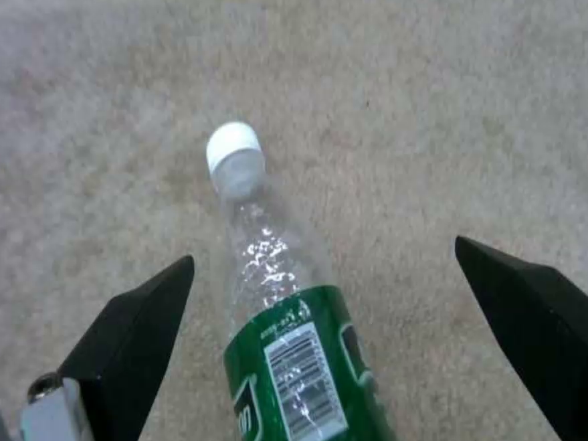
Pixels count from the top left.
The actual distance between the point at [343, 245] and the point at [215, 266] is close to 7.5 centimetres.
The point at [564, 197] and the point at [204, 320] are 23.4 centimetres apart.
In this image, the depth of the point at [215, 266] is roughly 19.0 centimetres.
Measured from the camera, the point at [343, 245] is 19.6 centimetres away.
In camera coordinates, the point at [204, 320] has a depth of 18.0 centimetres.
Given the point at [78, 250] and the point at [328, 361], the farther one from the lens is the point at [78, 250].
